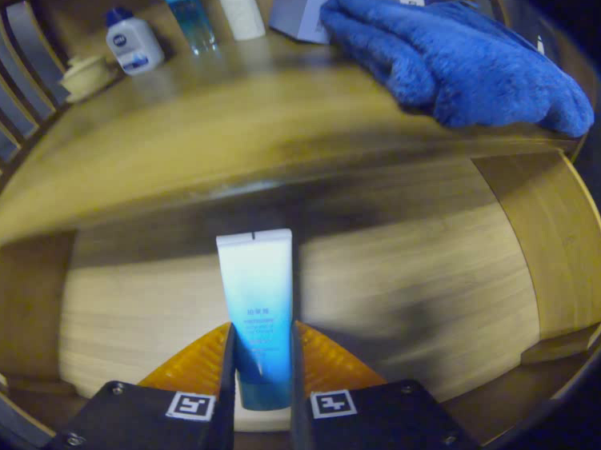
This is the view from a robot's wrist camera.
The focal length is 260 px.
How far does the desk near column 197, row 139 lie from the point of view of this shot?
13.1 cm.
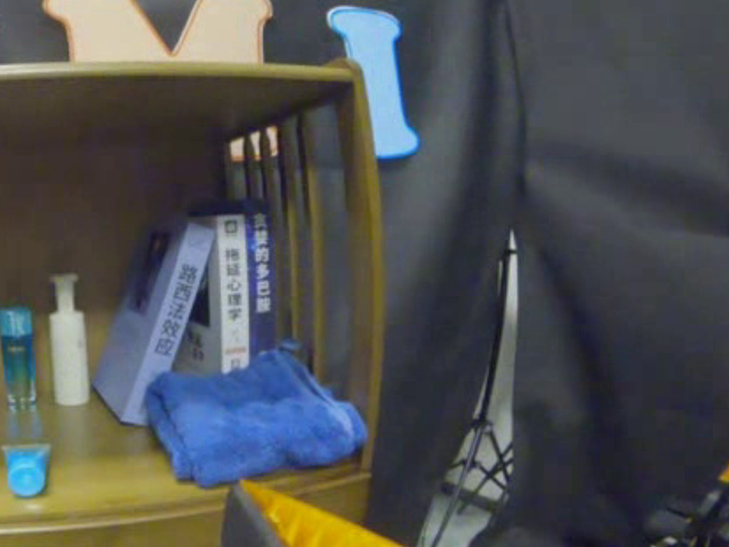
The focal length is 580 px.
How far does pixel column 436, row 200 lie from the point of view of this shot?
107.9 cm.
